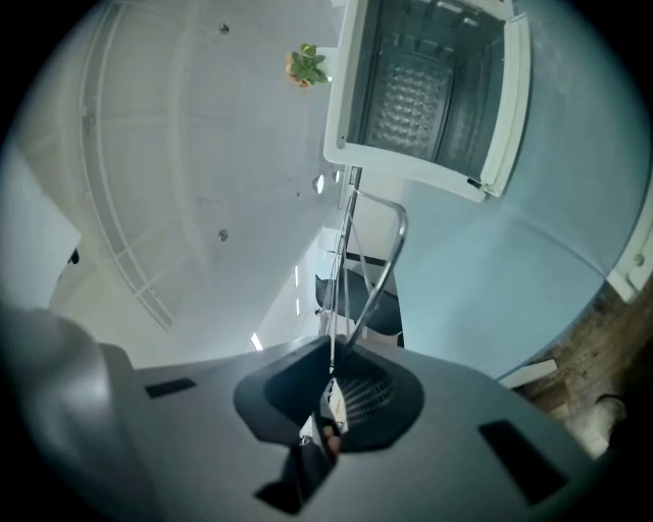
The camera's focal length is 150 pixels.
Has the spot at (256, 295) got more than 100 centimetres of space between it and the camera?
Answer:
yes
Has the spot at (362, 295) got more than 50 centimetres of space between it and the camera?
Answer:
yes
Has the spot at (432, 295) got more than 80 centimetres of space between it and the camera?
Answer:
no
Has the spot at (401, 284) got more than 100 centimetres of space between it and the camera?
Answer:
no
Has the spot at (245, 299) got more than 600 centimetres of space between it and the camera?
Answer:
no
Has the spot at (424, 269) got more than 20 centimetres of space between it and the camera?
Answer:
yes
